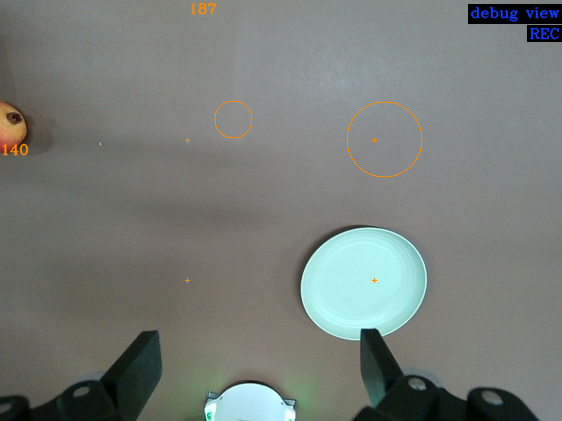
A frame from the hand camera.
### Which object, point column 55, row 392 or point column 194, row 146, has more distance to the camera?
Point column 55, row 392

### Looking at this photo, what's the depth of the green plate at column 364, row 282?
About 61.7 cm

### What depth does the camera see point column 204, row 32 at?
About 49.8 cm

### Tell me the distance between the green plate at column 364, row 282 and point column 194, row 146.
About 37.9 cm

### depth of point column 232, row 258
About 60.6 cm

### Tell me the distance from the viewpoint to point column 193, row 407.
About 70.3 cm

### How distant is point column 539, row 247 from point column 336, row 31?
About 51.6 cm

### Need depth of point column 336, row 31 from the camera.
About 50.1 cm

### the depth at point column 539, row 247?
About 60.6 cm

